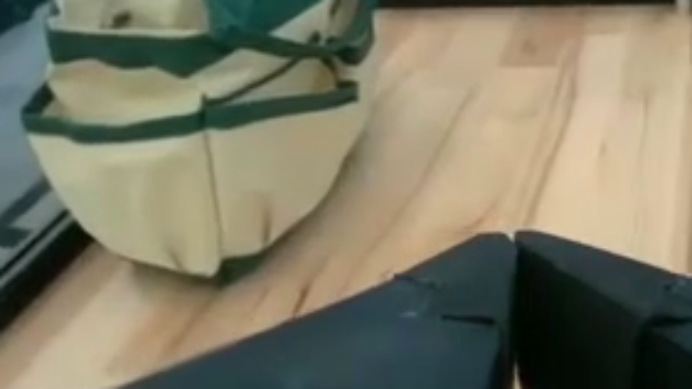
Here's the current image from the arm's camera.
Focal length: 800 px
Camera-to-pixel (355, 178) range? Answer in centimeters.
47.3 centimeters.
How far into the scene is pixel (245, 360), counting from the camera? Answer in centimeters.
5.8 centimeters.
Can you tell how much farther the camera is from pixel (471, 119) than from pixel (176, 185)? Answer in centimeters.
12.5 centimeters.
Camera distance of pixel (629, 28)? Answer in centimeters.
55.8 centimeters.
